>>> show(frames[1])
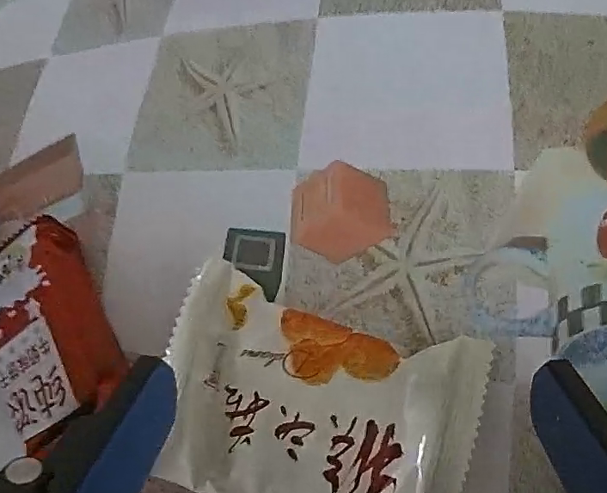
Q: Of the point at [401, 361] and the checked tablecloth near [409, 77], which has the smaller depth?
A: The point at [401, 361].
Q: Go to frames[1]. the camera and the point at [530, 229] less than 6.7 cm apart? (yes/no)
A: No.
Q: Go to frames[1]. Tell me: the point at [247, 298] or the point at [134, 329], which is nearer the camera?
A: The point at [247, 298].
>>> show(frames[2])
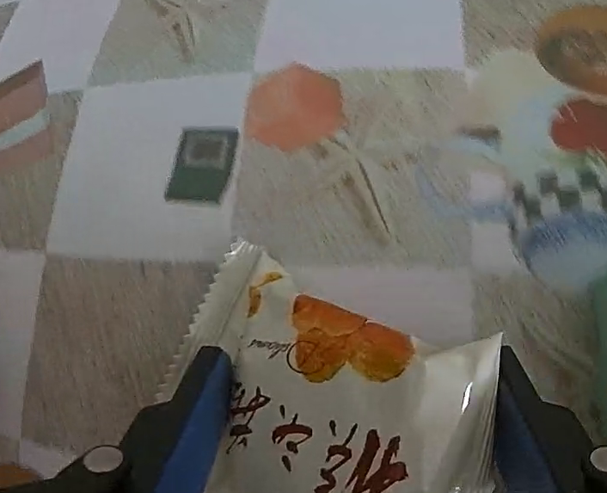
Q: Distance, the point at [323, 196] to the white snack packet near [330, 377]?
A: About 5.4 cm.
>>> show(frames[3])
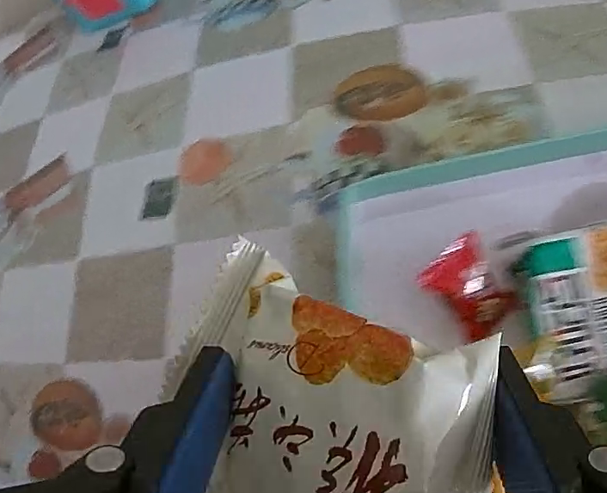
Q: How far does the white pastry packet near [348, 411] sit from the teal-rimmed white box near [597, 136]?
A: About 17.2 cm.
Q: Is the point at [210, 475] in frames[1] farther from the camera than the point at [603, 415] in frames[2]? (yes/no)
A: Yes.
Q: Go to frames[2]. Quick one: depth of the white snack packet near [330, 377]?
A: About 11.0 cm.
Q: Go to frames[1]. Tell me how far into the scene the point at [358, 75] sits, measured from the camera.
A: About 16.9 cm.
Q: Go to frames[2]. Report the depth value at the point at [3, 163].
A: About 17.8 cm.
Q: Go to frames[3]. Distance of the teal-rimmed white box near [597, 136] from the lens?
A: About 20.2 cm.
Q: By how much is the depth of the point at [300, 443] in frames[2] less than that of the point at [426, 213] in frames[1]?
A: 4.3 cm.
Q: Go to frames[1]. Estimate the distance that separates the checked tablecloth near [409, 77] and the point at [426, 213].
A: About 4.8 cm.
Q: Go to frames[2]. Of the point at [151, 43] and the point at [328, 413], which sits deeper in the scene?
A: The point at [151, 43].
